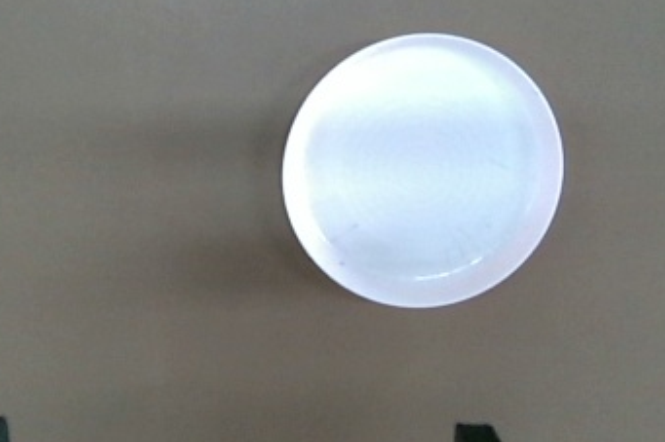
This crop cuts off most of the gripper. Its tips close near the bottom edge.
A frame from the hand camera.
Up or down in my own frame, to aim at the white plate at (426,170)? Direction: up.
Compared with the jaws, is the white plate at (426,170) on the left or the right? right
What is the projected distance from the fingertips to the white plate at (426,170) along the approach direction in centimeters? Around 35.1 cm to go.
